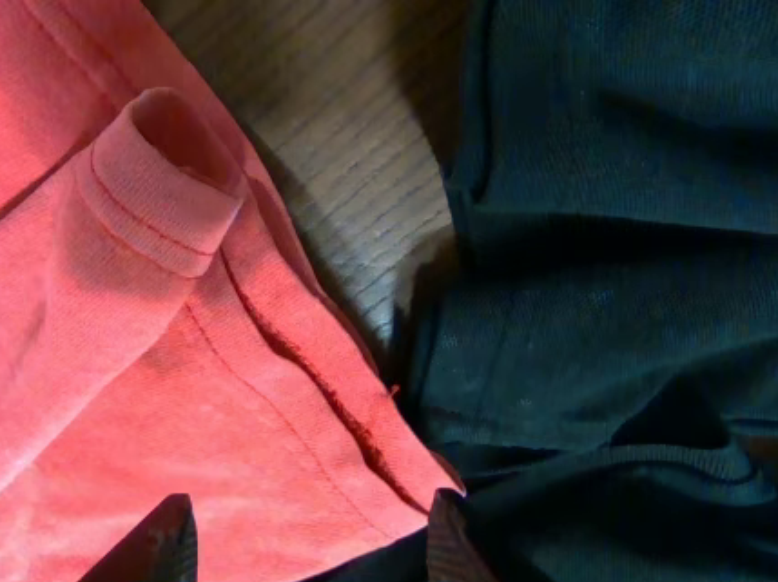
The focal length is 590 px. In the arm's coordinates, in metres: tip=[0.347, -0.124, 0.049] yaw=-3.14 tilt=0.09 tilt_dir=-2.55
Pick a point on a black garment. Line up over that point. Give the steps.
Black garment: pixel (659, 332)
Where the gripper would land: (294, 403)
Error right in the image: about 0.080 m
Error up in the image: about 0.019 m
Image right, in the arm's axes = (cos(yaw), sin(yaw)) = (cos(-3.14), sin(-3.14)) = (-1.000, -0.002)
Image up, in the arm's axes = (-sin(yaw), cos(yaw)) = (0.002, -1.000)
Move = error right * image right + error up * image up = 0.080 * (-1.000, -0.002) + 0.019 * (0.002, -1.000) = (-0.080, -0.019) m
Goal = tip + move = (0.347, -0.124) + (-0.080, -0.019) = (0.267, -0.143) m
Length of the move = sqrt((-0.080)^2 + (-0.019)^2) = 0.082 m
Lined up to begin with (within 0.02 m)? 0.082 >= 0.02, so no
